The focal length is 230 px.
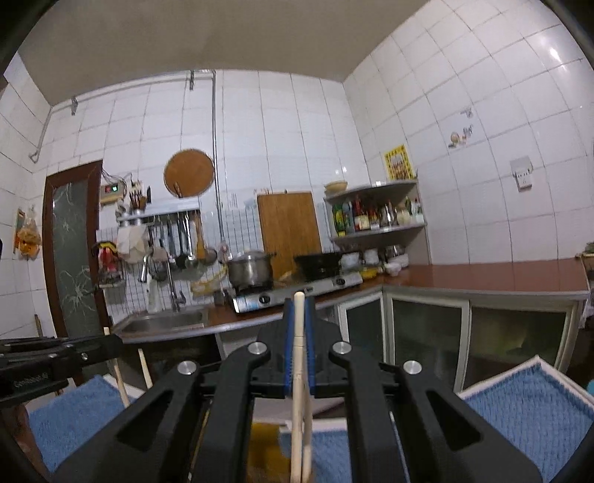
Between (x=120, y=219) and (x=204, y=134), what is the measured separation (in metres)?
0.85

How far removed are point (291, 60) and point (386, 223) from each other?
1.68m

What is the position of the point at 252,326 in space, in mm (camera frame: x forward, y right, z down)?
(977, -205, 372)

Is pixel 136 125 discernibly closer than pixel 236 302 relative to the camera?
No

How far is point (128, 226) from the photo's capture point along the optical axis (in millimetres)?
1140

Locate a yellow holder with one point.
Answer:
(266, 446)

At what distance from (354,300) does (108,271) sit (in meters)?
1.48

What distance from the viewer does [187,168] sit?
54.55 inches

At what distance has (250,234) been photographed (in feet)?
5.06

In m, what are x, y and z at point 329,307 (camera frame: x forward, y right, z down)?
(1.123, 0.159, 0.318)

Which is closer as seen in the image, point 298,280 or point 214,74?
point 298,280

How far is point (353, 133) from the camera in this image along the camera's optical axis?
198.6 cm

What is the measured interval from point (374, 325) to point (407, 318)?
0.643 feet

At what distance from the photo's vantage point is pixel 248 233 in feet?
5.04

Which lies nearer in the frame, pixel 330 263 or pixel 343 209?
pixel 330 263

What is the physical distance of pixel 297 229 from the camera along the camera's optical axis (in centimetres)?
165.0

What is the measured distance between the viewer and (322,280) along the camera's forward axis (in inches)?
46.01

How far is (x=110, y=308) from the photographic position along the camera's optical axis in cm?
113.0
